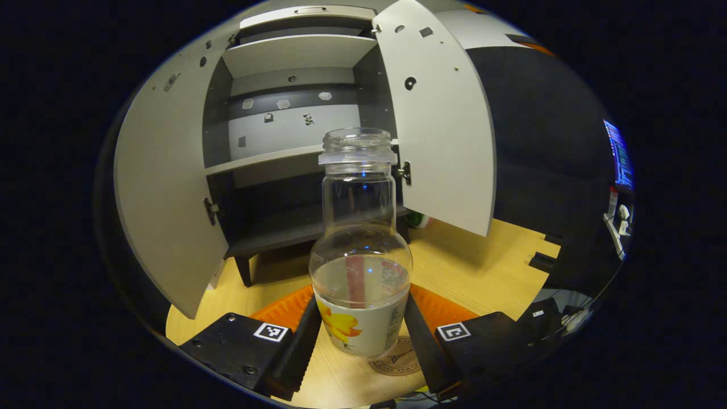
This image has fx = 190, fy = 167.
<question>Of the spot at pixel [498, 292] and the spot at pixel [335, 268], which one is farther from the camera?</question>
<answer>spot at pixel [498, 292]</answer>
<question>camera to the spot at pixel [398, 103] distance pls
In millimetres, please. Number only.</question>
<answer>377</answer>
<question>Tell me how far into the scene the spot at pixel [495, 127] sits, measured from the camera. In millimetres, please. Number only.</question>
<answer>667</answer>
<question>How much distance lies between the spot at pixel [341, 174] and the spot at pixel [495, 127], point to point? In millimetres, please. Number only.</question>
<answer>1013</answer>
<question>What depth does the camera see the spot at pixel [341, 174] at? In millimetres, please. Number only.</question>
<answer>88</answer>
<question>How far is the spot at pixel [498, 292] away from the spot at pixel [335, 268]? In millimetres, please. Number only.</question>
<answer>388</answer>
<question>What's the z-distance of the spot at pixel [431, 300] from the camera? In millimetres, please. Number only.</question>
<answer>101</answer>
